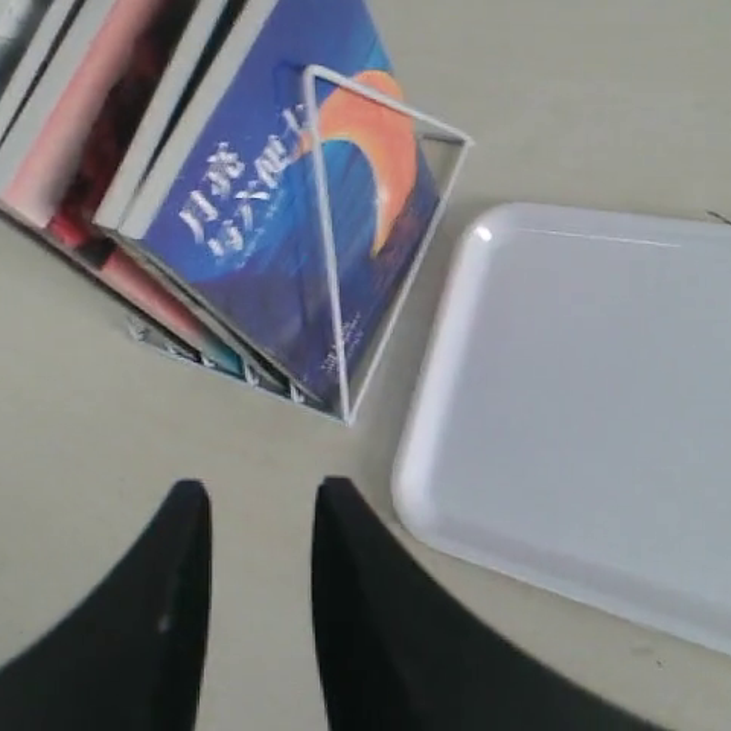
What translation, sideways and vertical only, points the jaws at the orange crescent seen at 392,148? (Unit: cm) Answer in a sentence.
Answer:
Move the gripper 6.8 centimeters to the right and 2.8 centimeters up.
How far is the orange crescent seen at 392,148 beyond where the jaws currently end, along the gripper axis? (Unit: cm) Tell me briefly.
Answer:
About 28.4 centimeters.
